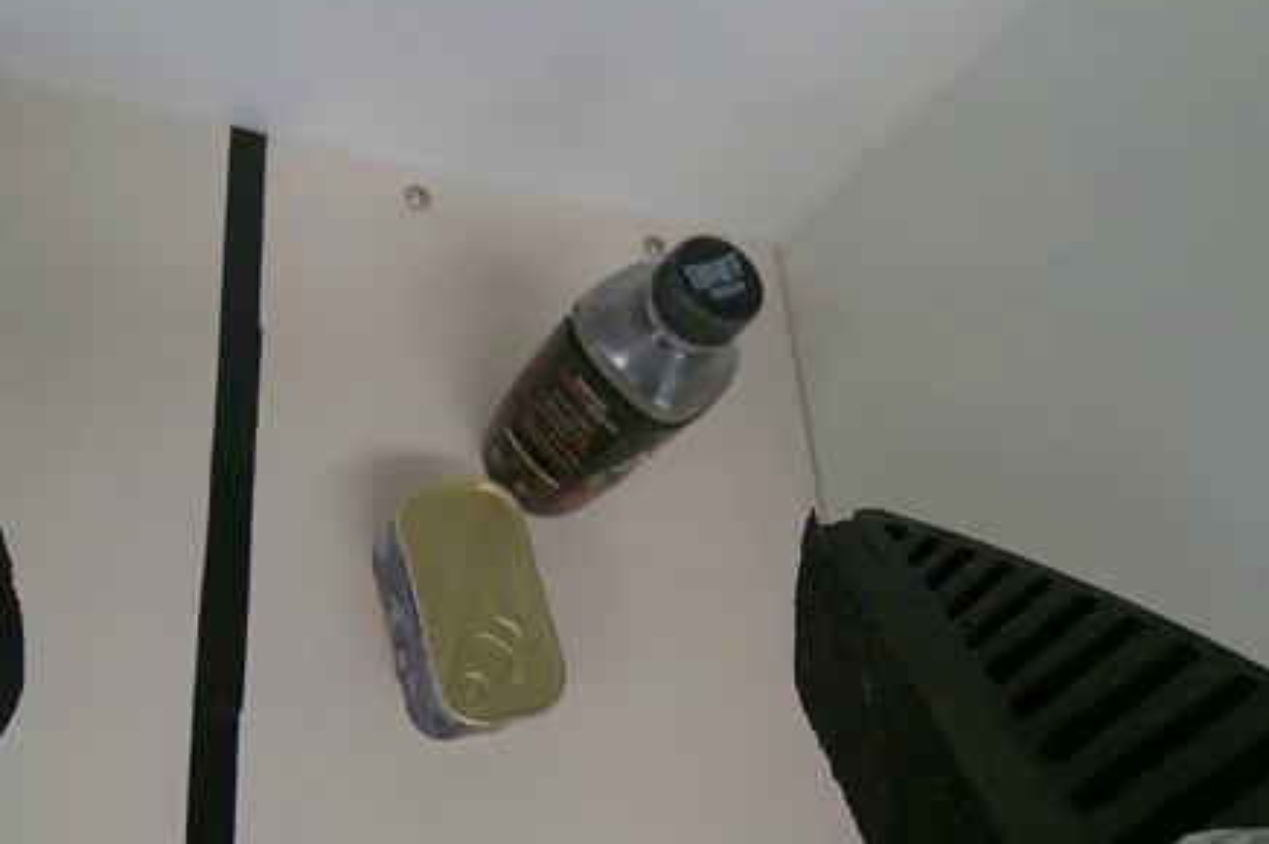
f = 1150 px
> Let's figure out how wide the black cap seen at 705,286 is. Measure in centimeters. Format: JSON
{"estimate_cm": 4}
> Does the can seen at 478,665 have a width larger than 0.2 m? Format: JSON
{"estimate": false}
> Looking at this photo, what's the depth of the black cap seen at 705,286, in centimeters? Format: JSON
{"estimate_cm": 42}
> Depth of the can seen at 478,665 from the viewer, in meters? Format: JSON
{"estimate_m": 0.45}
